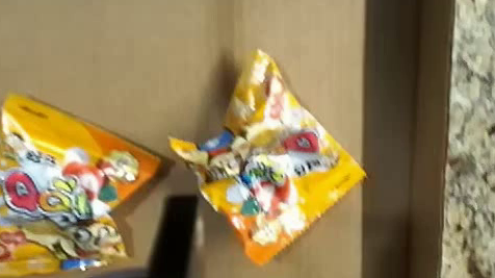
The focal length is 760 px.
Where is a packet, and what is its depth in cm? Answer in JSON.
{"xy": [274, 169], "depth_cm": 44.7}
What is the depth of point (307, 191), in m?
0.458
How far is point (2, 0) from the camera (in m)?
0.418
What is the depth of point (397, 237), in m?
0.502
